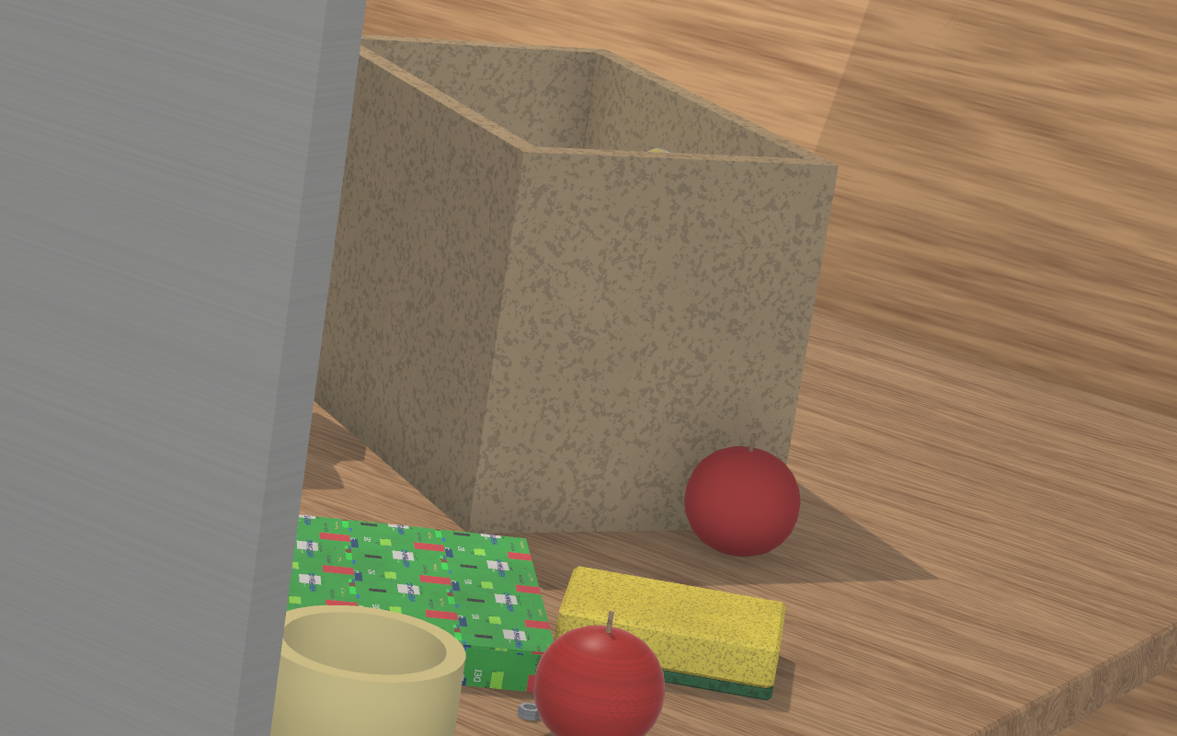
* **the point at (1029, 538) vs the sponge seen at (684, 628) farther:** The point at (1029, 538).
* **nearer the camera, the point at (755, 564) or the nut seen at (528, 711):** The nut seen at (528, 711).
* **the sponge seen at (684, 628) / the nut seen at (528, 711) distance:** 0.11 meters.
* **depth of the point at (929, 383):** 2.25 meters.
* **estimated 3D distance, the point at (929, 383) to the point at (755, 564):** 0.47 meters.
* **farther of the point at (614, 672) and the point at (364, 300):** The point at (364, 300).
* **the point at (744, 107) depth from viewpoint:** 2.41 meters.
